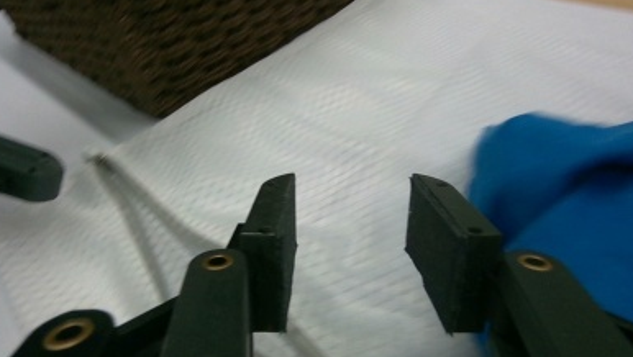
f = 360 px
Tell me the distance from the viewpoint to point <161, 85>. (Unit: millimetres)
249 millimetres

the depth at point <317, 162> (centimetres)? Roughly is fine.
22 centimetres

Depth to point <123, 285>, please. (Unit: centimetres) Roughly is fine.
17 centimetres

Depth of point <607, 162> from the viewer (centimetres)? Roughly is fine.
14 centimetres

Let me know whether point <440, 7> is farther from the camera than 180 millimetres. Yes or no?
yes

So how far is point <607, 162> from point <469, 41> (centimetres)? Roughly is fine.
19 centimetres

